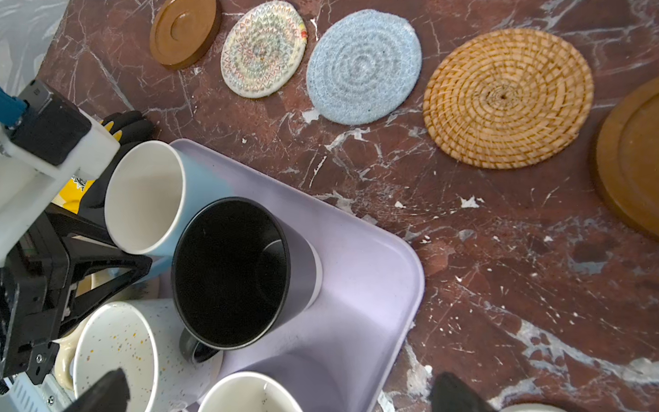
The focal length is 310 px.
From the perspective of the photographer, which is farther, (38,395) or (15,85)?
(15,85)

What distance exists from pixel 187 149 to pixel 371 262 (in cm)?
23.6

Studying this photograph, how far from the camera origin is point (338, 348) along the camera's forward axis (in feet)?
0.858

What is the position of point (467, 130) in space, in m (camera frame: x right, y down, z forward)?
(0.104, -0.055, 0.268)

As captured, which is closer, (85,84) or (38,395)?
(38,395)

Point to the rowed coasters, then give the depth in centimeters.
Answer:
[363,67], 30.1 centimeters

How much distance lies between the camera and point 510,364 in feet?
0.775

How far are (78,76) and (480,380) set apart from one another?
628 mm

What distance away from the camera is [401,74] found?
29.0 centimetres

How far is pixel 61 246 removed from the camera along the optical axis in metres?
0.164

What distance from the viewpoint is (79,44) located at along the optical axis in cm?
45.6

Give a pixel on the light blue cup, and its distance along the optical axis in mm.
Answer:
(146, 197), 249 mm

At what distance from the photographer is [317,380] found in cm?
23.0

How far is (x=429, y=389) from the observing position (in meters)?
0.244

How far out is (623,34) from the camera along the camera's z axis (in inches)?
10.22

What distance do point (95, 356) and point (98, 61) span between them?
0.420 meters

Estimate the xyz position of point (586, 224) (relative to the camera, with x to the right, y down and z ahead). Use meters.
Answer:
(0.167, 0.011, 0.243)

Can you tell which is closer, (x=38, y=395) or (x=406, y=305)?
(x=406, y=305)

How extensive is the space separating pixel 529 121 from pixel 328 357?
0.228 metres
